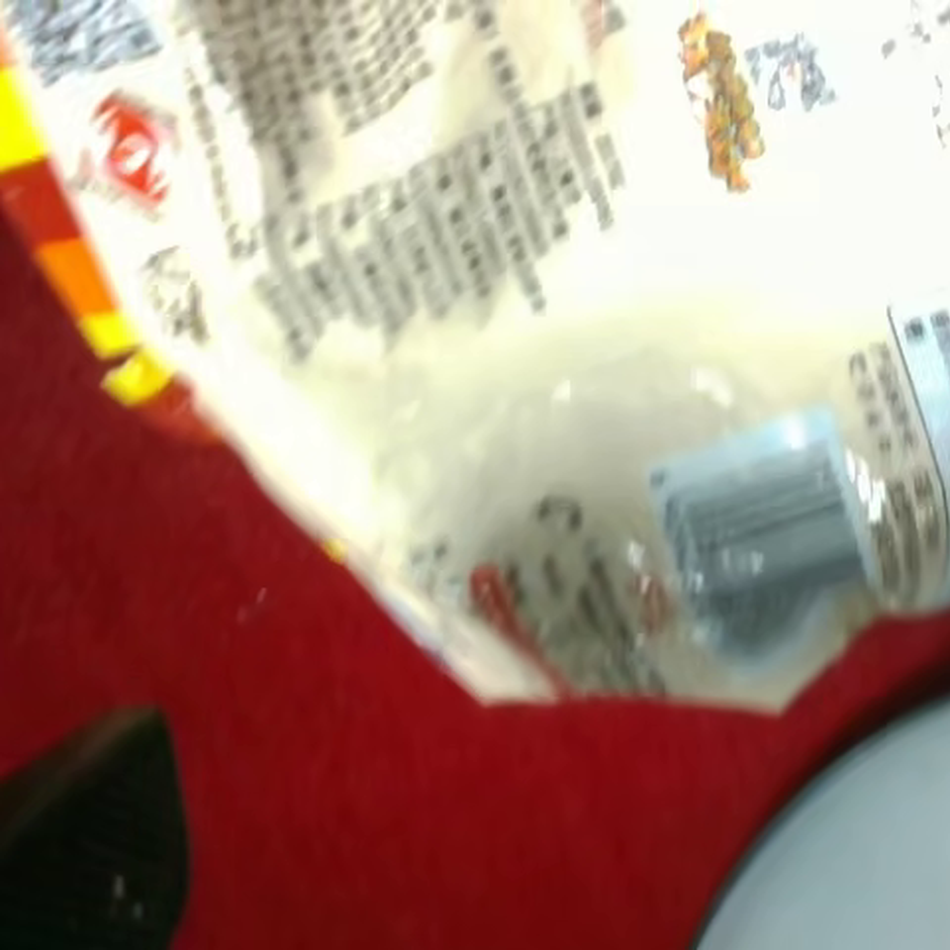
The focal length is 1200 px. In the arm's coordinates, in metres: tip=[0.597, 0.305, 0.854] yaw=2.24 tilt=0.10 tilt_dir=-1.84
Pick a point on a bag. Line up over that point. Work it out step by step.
Bag: pixel (654, 297)
Spot straight below the gripper: (686, 590)
Error right in the picture: about -0.005 m
Error up in the picture: about 0.039 m
Picture right, in the arm's axes = (cos(yaw), sin(yaw)) = (cos(2.24), sin(2.24)) = (-0.620, 0.784)
Picture up, in the arm's axes = (-sin(yaw), cos(yaw)) = (-0.784, -0.620)
Move = error right * picture right + error up * picture up = -0.005 * (-0.620, 0.784) + 0.039 * (-0.784, -0.620) = (-0.027, -0.028) m
New position = tip + move = (0.597, 0.305) + (-0.027, -0.028) = (0.570, 0.277) m
Length of the move = sqrt((-0.027)^2 + (-0.028)^2) = 0.039 m
Lined up to begin with (within 0.02 m)? 0.039 >= 0.02, so no
